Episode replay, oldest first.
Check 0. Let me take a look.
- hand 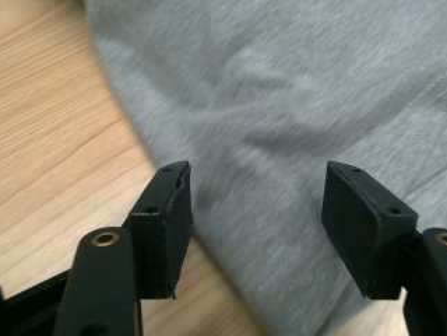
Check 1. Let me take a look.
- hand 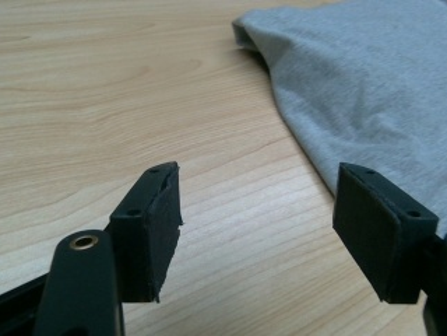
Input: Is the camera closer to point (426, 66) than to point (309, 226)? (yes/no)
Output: No.
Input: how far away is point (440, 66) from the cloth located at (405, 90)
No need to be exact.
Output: I'd say 58 millimeters.
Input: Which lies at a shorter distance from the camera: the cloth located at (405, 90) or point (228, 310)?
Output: Point (228, 310) is nearer the lens.
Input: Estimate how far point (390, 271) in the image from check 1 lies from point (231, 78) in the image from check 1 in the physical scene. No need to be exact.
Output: Roughly 192 millimeters.
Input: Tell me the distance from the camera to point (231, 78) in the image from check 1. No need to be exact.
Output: Roughly 236 millimeters.
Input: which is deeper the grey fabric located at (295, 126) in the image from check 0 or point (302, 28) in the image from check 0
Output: Probably point (302, 28) in the image from check 0.
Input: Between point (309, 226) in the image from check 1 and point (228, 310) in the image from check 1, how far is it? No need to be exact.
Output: 63 millimeters or so.
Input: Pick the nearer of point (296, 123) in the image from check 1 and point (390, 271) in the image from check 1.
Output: Point (390, 271) in the image from check 1, by the look of it.
